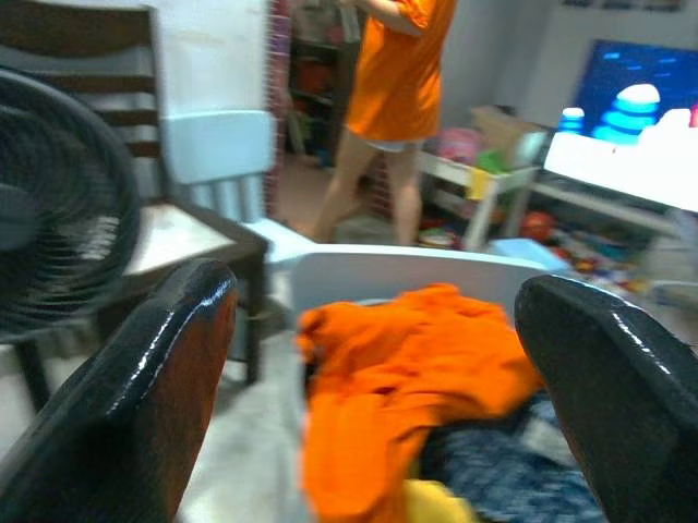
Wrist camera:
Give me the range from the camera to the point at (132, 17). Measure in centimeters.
The point at (132, 17) sits about 103.1cm away.
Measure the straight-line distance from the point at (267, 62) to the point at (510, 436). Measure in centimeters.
It comes to 131.6cm.
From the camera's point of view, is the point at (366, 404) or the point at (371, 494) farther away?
The point at (366, 404), it's more distant.
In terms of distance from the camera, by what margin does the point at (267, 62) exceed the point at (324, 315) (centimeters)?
It's 90.1cm deeper.
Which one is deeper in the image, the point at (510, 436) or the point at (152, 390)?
the point at (510, 436)
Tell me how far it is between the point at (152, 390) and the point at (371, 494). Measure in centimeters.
They're about 27.8cm apart.
